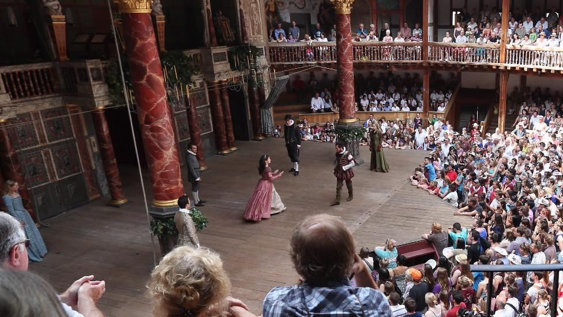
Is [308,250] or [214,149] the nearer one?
[308,250]

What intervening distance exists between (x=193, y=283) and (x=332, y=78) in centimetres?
1974

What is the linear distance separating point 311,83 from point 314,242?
1916 centimetres

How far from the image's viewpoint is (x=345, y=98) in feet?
41.0

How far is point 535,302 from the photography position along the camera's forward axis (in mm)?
5363

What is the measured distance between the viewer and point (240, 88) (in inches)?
594

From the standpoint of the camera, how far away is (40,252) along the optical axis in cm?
863

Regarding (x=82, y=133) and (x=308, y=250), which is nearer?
(x=308, y=250)

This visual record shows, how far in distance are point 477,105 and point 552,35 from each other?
5043 mm

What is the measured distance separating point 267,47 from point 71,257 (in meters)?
10.3

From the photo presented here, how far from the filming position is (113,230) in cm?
960

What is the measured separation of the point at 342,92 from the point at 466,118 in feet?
30.4

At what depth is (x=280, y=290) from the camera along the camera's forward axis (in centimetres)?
196

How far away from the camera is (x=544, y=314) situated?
16.6 feet

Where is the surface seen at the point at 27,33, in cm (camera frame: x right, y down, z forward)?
(-553, -271, 1055)

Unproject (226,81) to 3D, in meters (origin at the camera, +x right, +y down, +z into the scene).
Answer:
(-1.56, -2.21, 13.86)

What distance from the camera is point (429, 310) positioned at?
5469mm

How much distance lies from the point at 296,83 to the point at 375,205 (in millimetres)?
11687

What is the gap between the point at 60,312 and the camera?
1.09 m

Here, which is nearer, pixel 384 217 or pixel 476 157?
pixel 384 217

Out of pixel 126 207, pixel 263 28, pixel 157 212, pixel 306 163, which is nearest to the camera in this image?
pixel 157 212

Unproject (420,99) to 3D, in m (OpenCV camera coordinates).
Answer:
(5.49, -2.32, 19.09)

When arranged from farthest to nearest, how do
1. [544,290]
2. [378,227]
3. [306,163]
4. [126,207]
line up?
[306,163] → [126,207] → [378,227] → [544,290]
